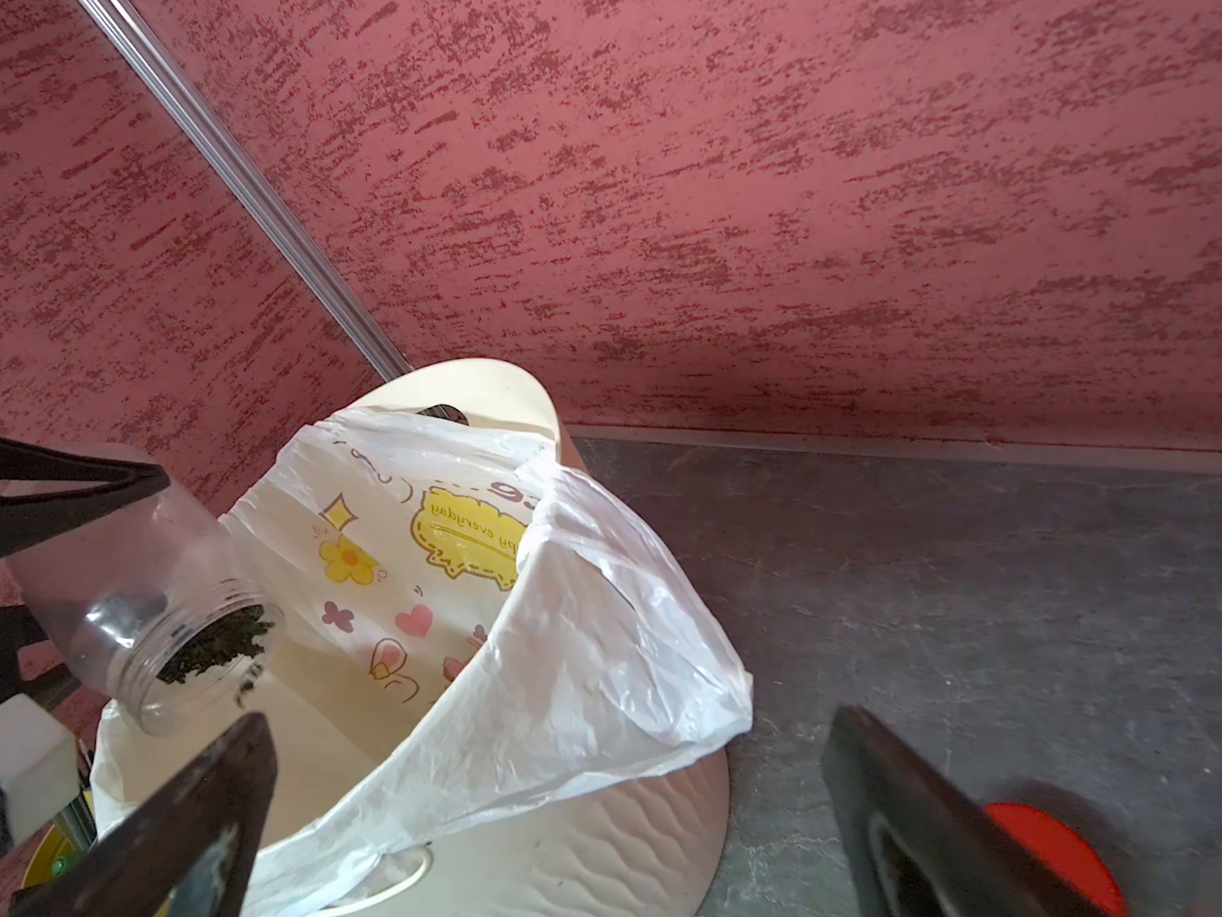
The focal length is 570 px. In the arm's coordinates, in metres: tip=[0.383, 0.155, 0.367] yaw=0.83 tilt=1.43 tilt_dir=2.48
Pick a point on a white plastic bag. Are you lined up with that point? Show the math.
White plastic bag: pixel (601, 688)
Spot straight below the gripper: below the picture
Error right in the picture ≈ -0.028 m
Error up in the picture ≈ 0.066 m
Picture right, in the arm's axes = (cos(yaw), sin(yaw)) = (cos(0.83), sin(0.83)) = (0.675, 0.738)
Picture up, in the arm's axes = (-sin(yaw), cos(yaw)) = (-0.738, 0.675)
Move = error right × picture right + error up × picture up = -0.028 × (0.675, 0.738) + 0.066 × (-0.738, 0.675) = (-0.068, 0.024) m
Target = tip + move = (0.383, 0.155) + (-0.068, 0.024) = (0.315, 0.179) m
Length of the move = √((-0.068)² + 0.024²) = 0.072 m
Lined up (within 0.02 m)? 0.072 ≥ 0.02, so no
